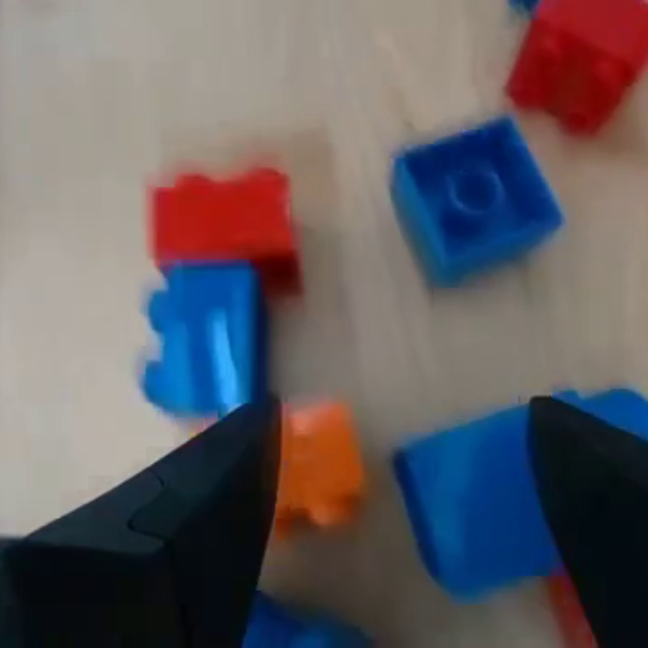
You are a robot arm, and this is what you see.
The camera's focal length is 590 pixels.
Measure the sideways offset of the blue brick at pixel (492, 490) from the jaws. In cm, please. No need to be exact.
2 cm to the right
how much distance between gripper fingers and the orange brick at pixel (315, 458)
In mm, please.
about 19 mm
